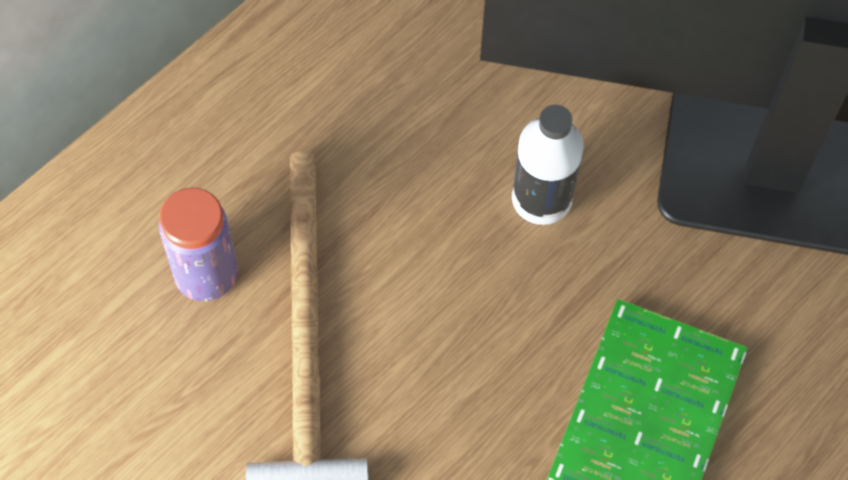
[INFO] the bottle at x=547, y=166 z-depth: 1.5 m.
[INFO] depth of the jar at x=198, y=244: 1.5 m.
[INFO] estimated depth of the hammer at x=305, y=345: 1.6 m.
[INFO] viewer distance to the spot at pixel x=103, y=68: 1.8 m.
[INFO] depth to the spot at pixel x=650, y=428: 1.6 m.
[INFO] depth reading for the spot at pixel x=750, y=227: 1.6 m.
